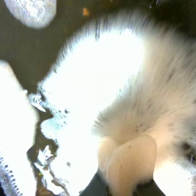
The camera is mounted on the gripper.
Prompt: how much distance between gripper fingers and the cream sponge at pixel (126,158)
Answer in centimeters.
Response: 1.9

